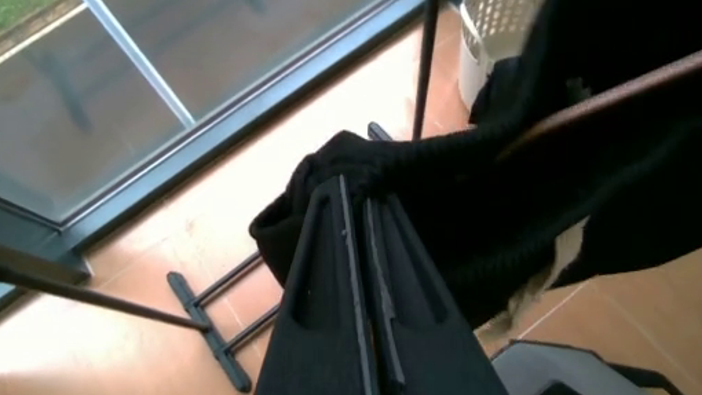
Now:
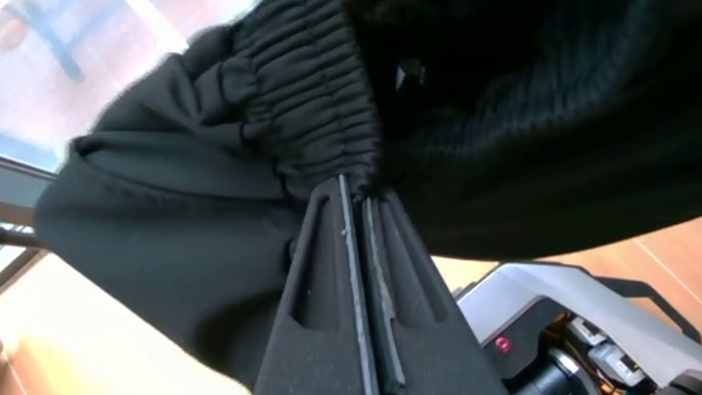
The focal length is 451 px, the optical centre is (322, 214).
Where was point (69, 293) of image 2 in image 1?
[43, 348]
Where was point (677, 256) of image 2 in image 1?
[684, 347]
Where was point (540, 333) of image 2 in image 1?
out of view
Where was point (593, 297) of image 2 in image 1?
[607, 384]
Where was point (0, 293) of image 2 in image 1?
out of view
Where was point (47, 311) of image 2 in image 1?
[15, 367]
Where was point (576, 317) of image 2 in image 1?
out of view
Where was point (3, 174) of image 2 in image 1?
out of view
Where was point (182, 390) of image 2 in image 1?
out of view
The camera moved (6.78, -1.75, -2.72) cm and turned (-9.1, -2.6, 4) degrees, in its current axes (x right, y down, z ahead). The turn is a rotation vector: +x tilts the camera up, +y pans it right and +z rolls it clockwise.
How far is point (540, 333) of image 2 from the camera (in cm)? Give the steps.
Match in image 1: out of view, so can't triangulate
Estimated depth ≈ 102.2 cm
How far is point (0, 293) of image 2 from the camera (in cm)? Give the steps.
Match in image 1: out of view, so can't triangulate
Estimated depth ≈ 142.0 cm
